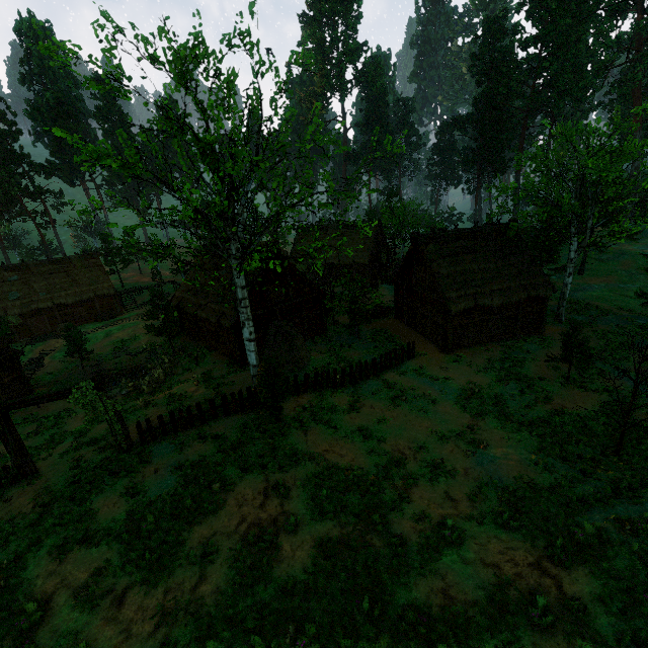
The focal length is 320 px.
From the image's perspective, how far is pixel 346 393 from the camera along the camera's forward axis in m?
19.2

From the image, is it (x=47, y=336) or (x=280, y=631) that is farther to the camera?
(x=47, y=336)

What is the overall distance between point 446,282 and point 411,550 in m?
17.0

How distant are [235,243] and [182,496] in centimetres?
1066

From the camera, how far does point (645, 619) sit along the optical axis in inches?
283

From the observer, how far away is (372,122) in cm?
6588

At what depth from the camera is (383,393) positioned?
18.9 m

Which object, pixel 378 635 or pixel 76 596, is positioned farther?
pixel 76 596

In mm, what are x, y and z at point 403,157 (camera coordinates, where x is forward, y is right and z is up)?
(69688, 17095, 35824)

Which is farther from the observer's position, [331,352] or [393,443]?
[331,352]

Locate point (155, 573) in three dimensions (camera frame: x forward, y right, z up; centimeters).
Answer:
(936, -487, -721)

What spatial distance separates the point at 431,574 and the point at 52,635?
9811mm

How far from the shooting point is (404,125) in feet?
226

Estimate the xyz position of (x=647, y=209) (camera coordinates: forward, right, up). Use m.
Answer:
(58.38, 58.28, 20.70)

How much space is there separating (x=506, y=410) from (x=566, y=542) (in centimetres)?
786

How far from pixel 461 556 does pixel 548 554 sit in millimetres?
2217

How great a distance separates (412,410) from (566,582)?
9290 mm

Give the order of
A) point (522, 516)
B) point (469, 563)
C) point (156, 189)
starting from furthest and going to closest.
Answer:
1. point (156, 189)
2. point (522, 516)
3. point (469, 563)

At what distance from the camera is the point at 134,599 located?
8.78m

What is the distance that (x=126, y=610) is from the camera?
8.55 metres

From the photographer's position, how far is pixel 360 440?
1518 centimetres

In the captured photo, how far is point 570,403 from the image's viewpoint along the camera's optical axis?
16.4m

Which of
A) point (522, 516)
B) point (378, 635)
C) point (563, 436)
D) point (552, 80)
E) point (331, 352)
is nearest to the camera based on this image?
point (378, 635)
